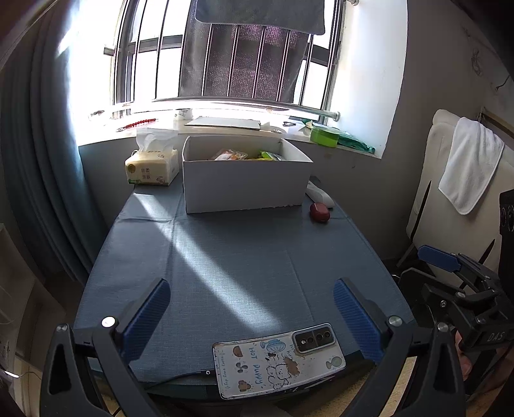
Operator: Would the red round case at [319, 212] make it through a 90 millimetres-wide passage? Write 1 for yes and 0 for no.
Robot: 1
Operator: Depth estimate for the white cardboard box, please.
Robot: Its depth is about 406 millimetres.
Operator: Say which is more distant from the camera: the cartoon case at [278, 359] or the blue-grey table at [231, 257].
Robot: My answer is the blue-grey table.
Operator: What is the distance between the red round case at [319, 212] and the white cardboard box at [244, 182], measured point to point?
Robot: I'd say 185 millimetres.
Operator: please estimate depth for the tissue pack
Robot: That's 456 millimetres.
